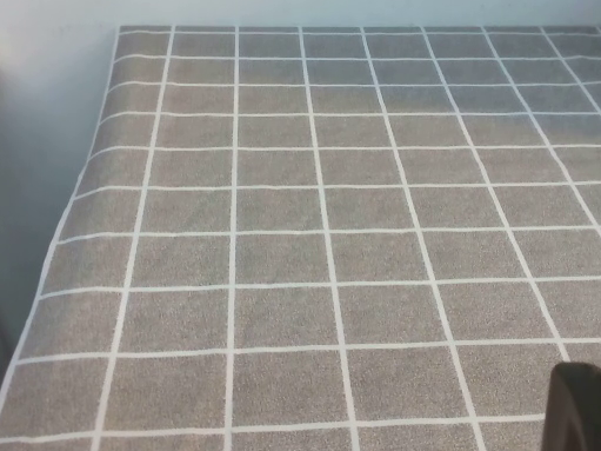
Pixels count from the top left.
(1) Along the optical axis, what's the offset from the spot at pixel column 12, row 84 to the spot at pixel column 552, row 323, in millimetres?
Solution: Just about -266 millimetres.
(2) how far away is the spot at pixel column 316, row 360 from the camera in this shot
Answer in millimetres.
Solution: It's about 319 millimetres away.
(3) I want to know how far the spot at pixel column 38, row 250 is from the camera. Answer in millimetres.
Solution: Maybe 718 millimetres.
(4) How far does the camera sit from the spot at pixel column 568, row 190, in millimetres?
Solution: 423 millimetres, roughly.
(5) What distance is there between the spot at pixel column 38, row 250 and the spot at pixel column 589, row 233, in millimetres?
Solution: Just about 532 millimetres.
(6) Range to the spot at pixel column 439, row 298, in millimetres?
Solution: The depth is 351 millimetres.
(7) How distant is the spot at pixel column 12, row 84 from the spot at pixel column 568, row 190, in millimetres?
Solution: Around 449 millimetres.
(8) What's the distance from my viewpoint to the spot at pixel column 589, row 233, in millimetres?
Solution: It's about 391 millimetres away.
